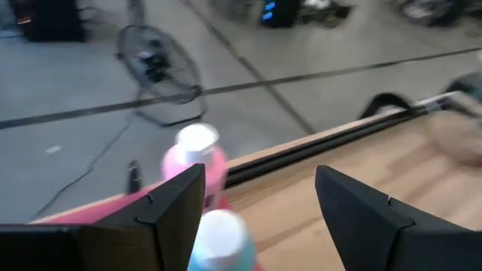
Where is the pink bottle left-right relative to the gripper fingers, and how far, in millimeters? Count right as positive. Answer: -42
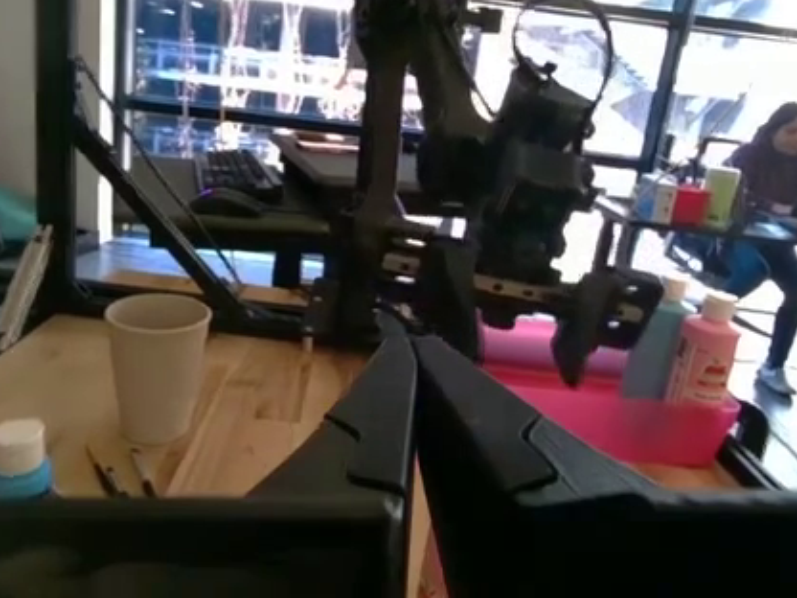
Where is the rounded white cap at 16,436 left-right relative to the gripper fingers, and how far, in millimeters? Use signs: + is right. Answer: -201
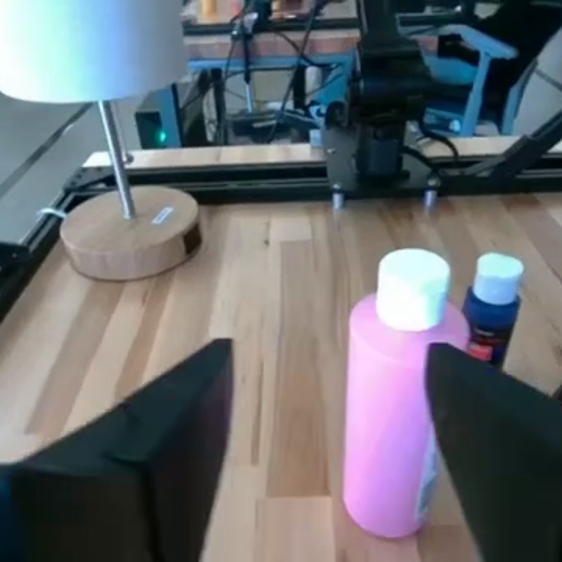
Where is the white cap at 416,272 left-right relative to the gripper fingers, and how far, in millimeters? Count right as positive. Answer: 38
